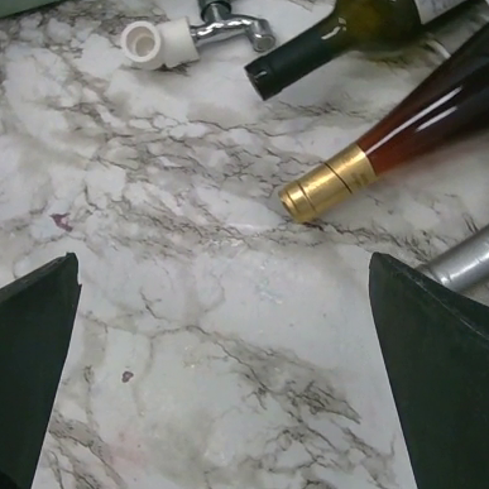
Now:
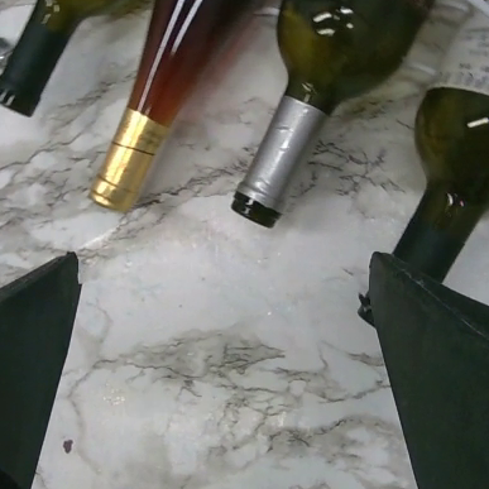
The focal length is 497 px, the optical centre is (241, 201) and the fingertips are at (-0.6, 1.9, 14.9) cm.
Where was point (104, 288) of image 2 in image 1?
[233, 270]
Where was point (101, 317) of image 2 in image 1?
[217, 292]
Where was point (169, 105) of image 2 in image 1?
[384, 162]
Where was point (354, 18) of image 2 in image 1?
out of view
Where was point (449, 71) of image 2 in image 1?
out of view
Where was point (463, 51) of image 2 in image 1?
out of view
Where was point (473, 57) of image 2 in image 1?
out of view
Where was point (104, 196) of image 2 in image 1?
[293, 201]
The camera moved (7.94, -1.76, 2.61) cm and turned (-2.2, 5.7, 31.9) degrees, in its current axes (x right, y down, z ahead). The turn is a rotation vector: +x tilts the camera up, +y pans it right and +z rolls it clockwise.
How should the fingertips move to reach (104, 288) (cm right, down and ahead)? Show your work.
Match in image 1: (233, 270)
Lens distortion: small
With the camera's turn undone = (233, 270) rotated by (2.2, -5.7, -31.9) degrees = (219, 259)
Shift in x = 219 - 104 = 115 px
Pixels from centre = 219 - 241 = -22 px
Depth = (focal length * move right - pixels from centre * move ahead) / shift = (497 * 7.94 - (-22) * 2.61) / 115 = (3946.18 - (-57.42)) / 115 = 4003.6 / 115 = 34.8 cm
Right of the camera = (x - centre x) * depth / focal length = (104 - 241) * 34.8 / 497 = -9.6 cm
Down from the camera = (y - centre y) * depth / focal length = (288 - 201) * 34.8 / 497 = 6.1 cm
Offset = (right, down, depth) - fingertips = (-9.6, 6.1, 34.8) - (-0.6, 1.9, 14.9) = (-9.0, 4.2, 19.9) cm
Is that point where the fingertips would close? no
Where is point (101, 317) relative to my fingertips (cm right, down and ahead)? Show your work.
Match in image 1: (217, 292)
Lens distortion: small
With the camera's turn undone = (217, 292) rotated by (2.2, -5.7, -31.9) degrees = (217, 286)
Shift in x = 217 - 101 = 116 px
Pixels from centre = 217 - 241 = -24 px
Depth = (focal length * move right - pixels from centre * move ahead) / shift = (497 * 7.94 - (-24) * 2.61) / 116 = (3946.18 - (-62.64)) / 116 = 4008.82 / 116 = 34.6 cm
Right of the camera = (x - centre x) * depth / focal length = (101 - 241) * 34.6 / 497 = -9.7 cm
Down from the camera = (y - centre y) * depth / focal length = (317 - 201) * 34.6 / 497 = 8.1 cm
Offset = (right, down, depth) - fingertips = (-9.7, 8.1, 34.6) - (-0.6, 1.9, 14.9) = (-9.1, 6.2, 19.7) cm
Is that point where the fingertips would close? no
